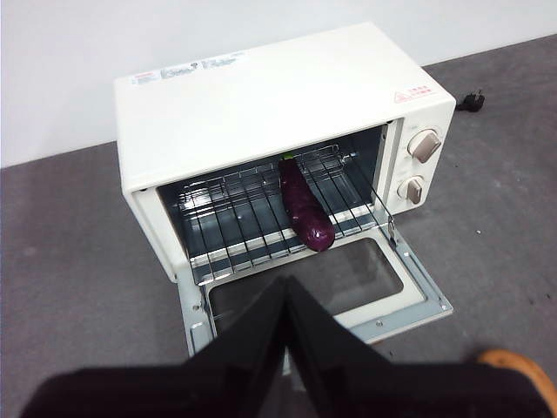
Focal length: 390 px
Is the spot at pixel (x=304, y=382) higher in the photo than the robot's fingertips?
No.

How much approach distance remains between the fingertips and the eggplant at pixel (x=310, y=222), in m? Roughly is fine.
Approximately 0.30 m.

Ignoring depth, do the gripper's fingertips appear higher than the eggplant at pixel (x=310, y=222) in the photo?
No.

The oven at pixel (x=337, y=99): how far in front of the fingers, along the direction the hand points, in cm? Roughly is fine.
Approximately 35 cm.

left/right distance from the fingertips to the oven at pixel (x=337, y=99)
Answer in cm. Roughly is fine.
6 cm right.

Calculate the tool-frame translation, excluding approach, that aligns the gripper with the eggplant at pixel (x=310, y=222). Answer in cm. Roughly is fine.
3 cm right and 10 cm down.

